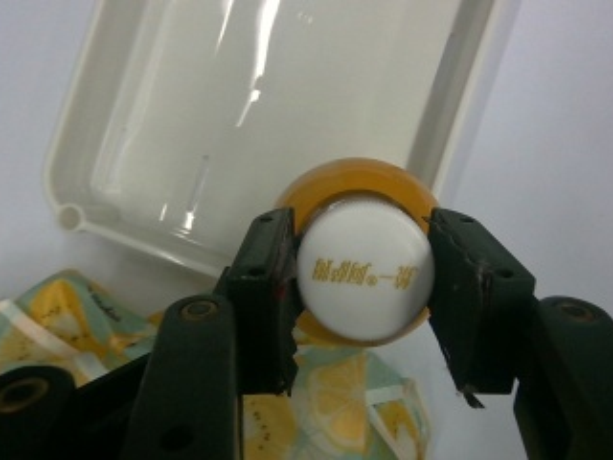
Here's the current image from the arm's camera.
[request] am i right that the white cap at (x=364, y=282) is further from camera than the cloth at (x=338, y=393)
Write 1 for yes and 0 for no.
[reply] 0
[request] From the camera, how far is the surface at (x=364, y=83) in cm? Round it. Don't use digits.
[reply] twenty-five centimetres
[request] The surface at (x=20, y=340) and the surface at (x=330, y=154): which of them is farther from the lens?
[reply] the surface at (x=330, y=154)
[request] dist the surface at (x=364, y=83) to the surface at (x=410, y=73) in cm? Round it. Don't use digits.
[reply] three centimetres
[request] Can you measure the white cap at (x=364, y=282) to the cloth at (x=338, y=393) in cm? Round it. Don't use digits.
[reply] eleven centimetres
[request] Could you work out the distance between the surface at (x=77, y=46) and the surface at (x=458, y=54) in cm? Round it. Don't use digits.
[reply] twenty-four centimetres
